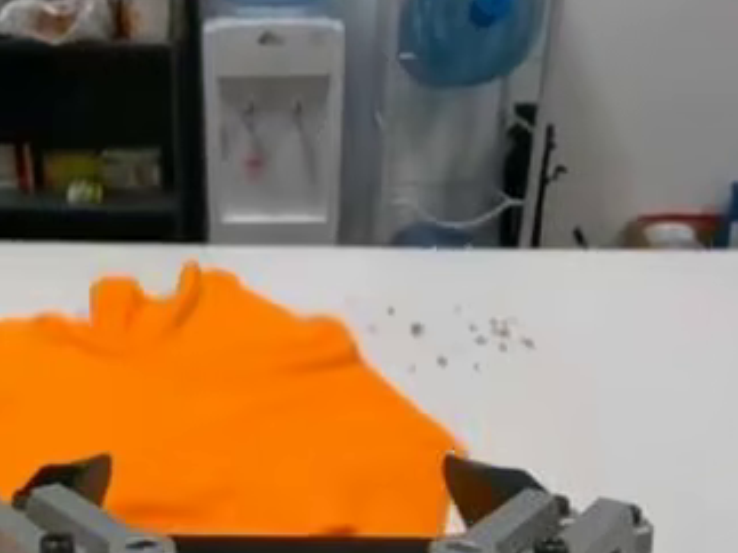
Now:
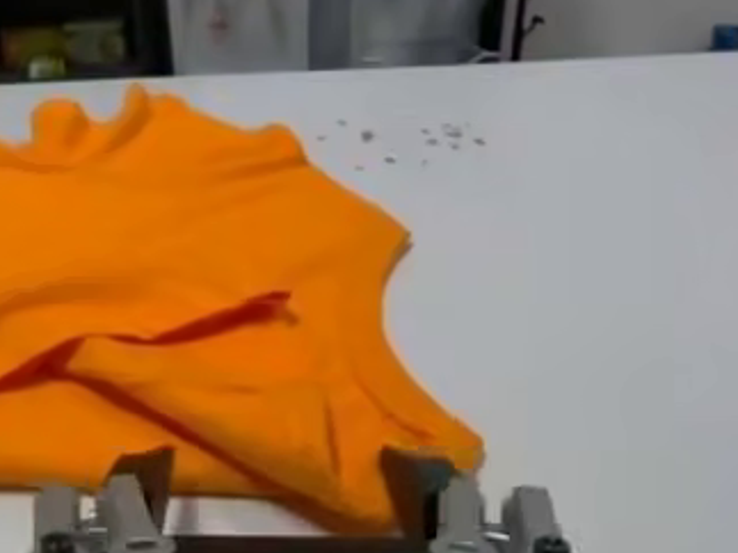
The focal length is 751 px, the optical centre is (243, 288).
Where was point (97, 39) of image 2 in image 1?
[133, 167]
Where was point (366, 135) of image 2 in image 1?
[415, 329]
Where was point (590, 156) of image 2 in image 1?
[639, 368]
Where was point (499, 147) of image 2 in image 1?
[547, 351]
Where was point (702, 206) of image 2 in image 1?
out of view
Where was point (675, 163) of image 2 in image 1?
[724, 381]
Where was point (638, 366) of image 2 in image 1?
out of view
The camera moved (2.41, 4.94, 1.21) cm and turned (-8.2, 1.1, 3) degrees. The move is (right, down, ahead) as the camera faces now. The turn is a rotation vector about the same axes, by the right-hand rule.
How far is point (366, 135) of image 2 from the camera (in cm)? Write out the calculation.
In image 1: (415, 329)
Lens distortion: small
Without the rotation = (415, 329) rotated by (8.2, -1.1, -3) degrees = (400, 213)
Disparity in y = 213 - 135 = 78 px
Pixels from centre = 213 - 288 = -75 px
Depth = (focal length * move down - pixels from centre * move ahead) / disparity = (751 * 4.94 - (-75) * 1.21) / 78 = (3709.94 - (-90.75)) / 78 = 3800.69 / 78 = 48.7 cm
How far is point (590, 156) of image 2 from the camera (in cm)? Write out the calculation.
In image 1: (639, 368)
Lens distortion: small
Without the rotation = (639, 368) rotated by (8.2, -1.1, -3) degrees = (620, 240)
Disparity in y = 240 - 156 = 84 px
Pixels from centre = 240 - 288 = -48 px
Depth = (focal length * move down - pixels from centre * move ahead) / disparity = (751 * 4.94 - (-48) * 1.21) / 84 = (3709.94 - (-58.08)) / 84 = 3768.02 / 84 = 44.9 cm
